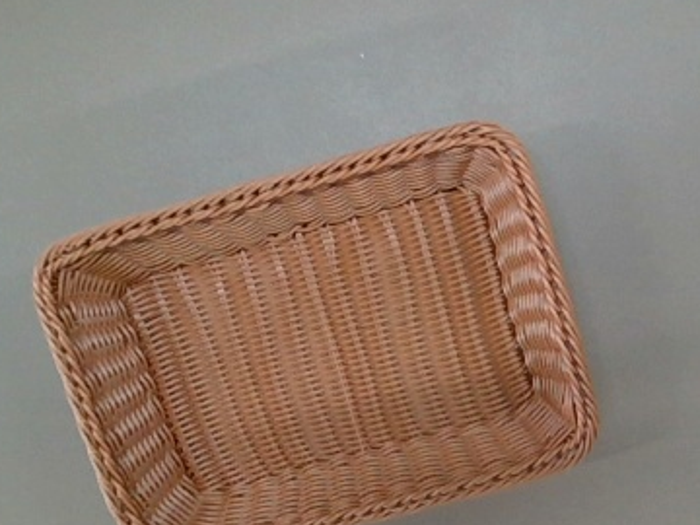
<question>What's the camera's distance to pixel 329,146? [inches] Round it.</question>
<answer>22 inches</answer>
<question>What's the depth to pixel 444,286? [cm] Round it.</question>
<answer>55 centimetres</answer>
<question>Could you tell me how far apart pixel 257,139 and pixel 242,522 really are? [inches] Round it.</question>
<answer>11 inches</answer>
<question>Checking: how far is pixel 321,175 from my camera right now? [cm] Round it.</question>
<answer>50 centimetres</answer>
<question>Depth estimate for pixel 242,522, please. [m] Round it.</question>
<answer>0.55 metres</answer>
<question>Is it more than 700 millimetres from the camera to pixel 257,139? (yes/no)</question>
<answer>no</answer>
